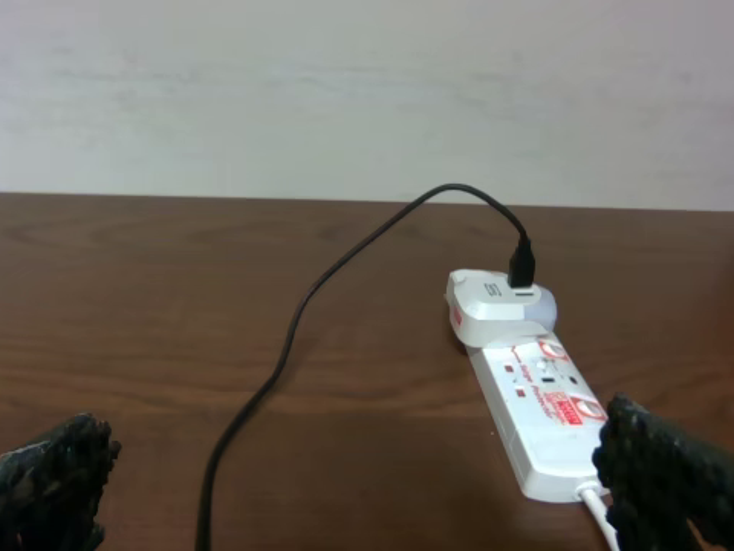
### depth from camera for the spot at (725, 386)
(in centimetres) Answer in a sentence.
From where the picture was taken, the spot at (725, 386) is about 37.7 centimetres away.

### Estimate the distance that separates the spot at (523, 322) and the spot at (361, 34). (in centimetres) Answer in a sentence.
Between the spot at (523, 322) and the spot at (361, 34), the distance is 36.2 centimetres.

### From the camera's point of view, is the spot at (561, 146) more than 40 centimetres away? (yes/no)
yes

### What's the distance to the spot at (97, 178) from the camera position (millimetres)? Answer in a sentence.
In camera coordinates, the spot at (97, 178) has a depth of 584 millimetres.

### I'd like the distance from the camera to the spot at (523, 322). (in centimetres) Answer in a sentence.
The spot at (523, 322) has a depth from the camera of 34.7 centimetres.

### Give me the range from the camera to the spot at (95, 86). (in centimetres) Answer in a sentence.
The camera is separated from the spot at (95, 86) by 53.1 centimetres.

